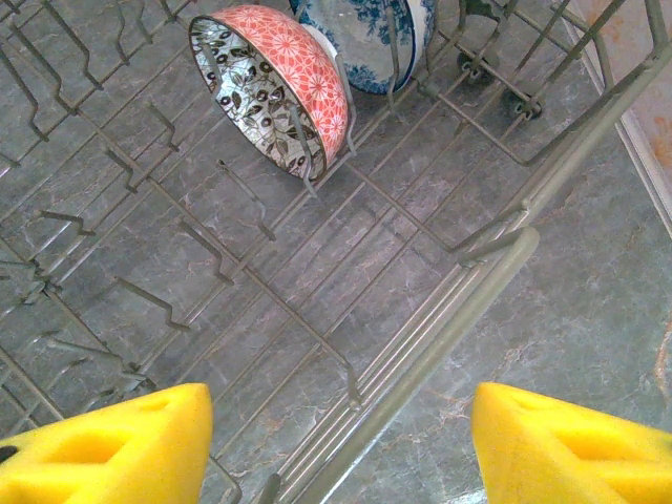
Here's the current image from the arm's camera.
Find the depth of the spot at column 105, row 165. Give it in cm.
35.0 centimeters or so.
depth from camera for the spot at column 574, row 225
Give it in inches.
Maybe 12.9 inches.
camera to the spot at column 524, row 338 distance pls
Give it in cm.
About 31.4 centimeters.
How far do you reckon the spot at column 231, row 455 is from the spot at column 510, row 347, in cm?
My estimate is 22.6 centimeters.
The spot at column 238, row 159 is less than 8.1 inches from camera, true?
no
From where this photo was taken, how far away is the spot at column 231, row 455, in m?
Depth: 0.305 meters.
